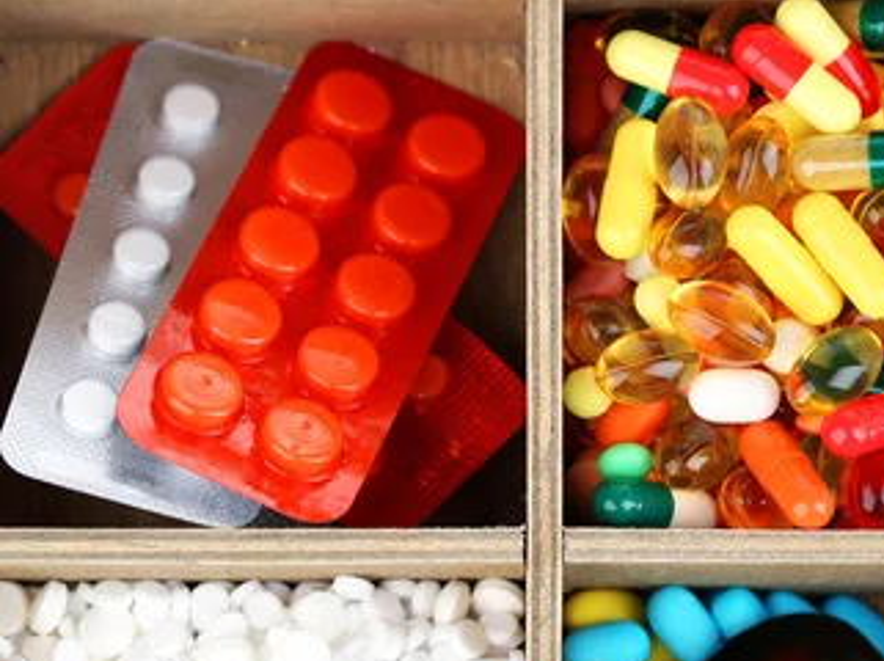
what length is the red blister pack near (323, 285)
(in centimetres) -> 7.4
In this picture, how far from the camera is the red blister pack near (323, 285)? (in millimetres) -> 465
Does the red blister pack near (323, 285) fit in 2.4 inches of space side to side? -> Yes.
